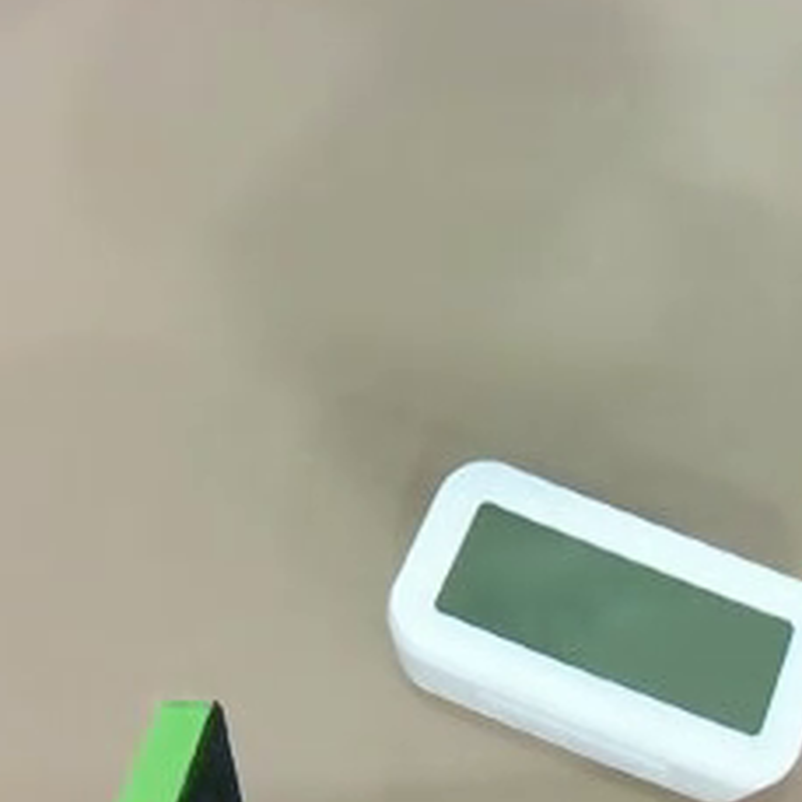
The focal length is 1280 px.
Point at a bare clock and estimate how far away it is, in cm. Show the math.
Position in the image: (614, 632)
Edge pixels: (566, 746), (652, 524)
Size in the image = sqrt((652 - 566)**2 + (746 - 524)**2) = 238 px
Physical size ~ 7.6 cm
Distance from the camera = focal length * physical size / size in the image = 1280 * 7.6 / 238 = 40.9 cm
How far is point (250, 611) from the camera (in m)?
0.428
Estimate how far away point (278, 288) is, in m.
0.490
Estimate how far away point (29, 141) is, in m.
0.515
